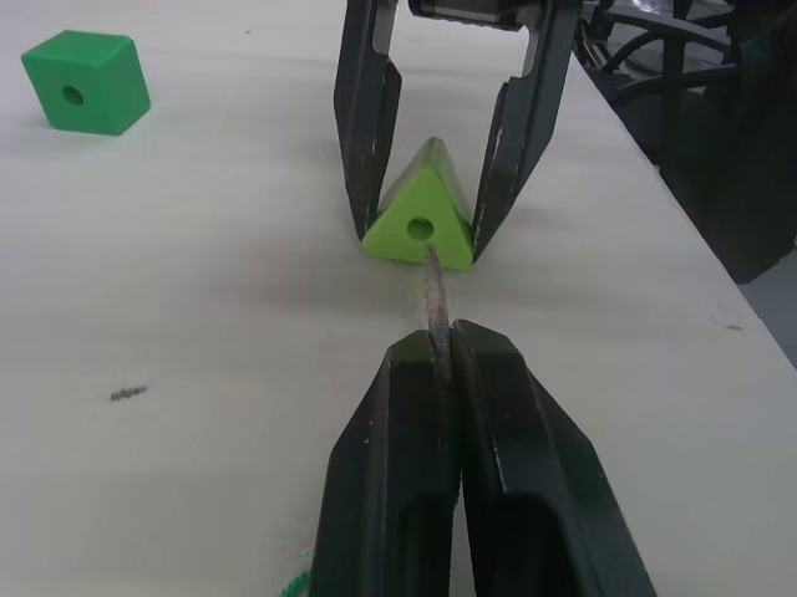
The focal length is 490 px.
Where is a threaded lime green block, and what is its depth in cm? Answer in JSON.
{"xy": [87, 77], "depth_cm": 17.4}
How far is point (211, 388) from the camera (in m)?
0.110
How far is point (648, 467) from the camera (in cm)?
10.4
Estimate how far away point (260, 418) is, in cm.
10.5
